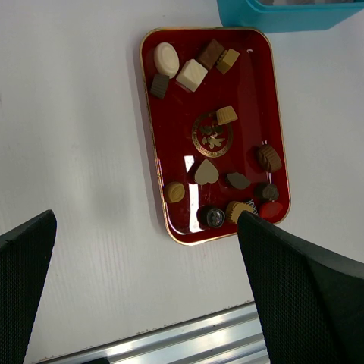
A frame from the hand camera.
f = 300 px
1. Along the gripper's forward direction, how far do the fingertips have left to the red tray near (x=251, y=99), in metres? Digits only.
0.233
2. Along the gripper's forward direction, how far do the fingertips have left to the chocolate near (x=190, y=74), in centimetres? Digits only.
22.2
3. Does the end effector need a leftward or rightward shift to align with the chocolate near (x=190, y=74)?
right
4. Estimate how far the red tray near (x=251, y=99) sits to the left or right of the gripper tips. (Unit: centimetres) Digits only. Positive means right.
12.7
